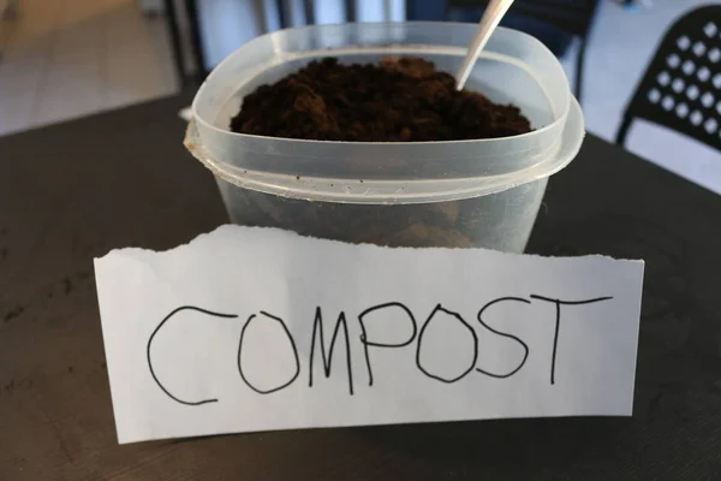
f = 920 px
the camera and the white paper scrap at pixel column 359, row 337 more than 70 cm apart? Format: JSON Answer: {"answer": false}
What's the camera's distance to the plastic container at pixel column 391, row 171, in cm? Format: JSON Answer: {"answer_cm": 37.8}
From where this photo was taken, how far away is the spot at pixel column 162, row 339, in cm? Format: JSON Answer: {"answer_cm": 39.3}
